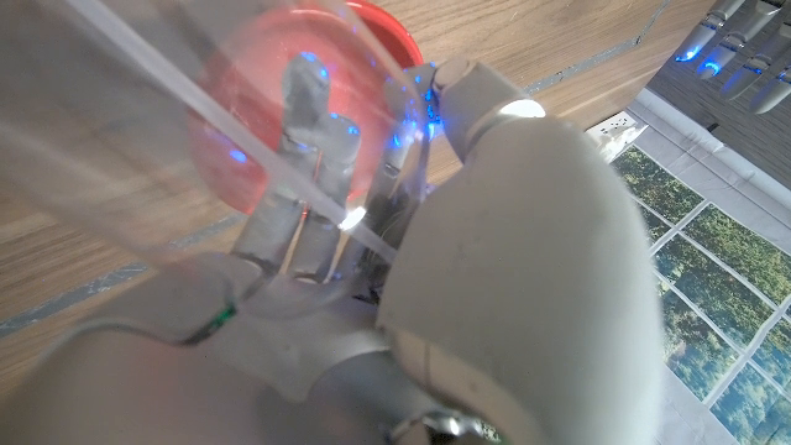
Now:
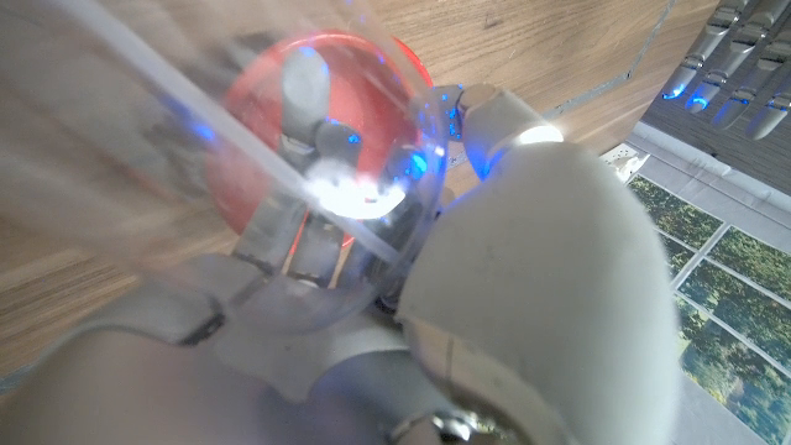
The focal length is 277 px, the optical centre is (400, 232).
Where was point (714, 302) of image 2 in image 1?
[678, 274]
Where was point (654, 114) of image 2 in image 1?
[665, 76]
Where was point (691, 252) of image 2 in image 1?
[667, 227]
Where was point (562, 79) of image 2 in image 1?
[566, 44]
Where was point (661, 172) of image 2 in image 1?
[656, 144]
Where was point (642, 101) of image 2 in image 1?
[650, 68]
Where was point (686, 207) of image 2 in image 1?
[672, 181]
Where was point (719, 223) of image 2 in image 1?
[700, 199]
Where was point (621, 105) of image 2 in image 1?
[628, 70]
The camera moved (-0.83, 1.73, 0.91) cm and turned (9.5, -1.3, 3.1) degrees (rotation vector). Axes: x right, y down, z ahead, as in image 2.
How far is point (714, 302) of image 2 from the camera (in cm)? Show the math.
Same point in image 1: (678, 274)
Lens distortion: small
Without the rotation = (678, 274) rotated by (-9.5, 1.3, -3.1) degrees = (705, 308)
Disparity in x = 705 - 714 = -9 px, too small to triangulate
Depth by eye ~ 50.2 cm
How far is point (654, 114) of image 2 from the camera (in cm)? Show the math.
Same point in image 1: (665, 76)
Lens distortion: small, but non-square pixels can throw off triangulation
Depth by eye ~ 149.6 cm
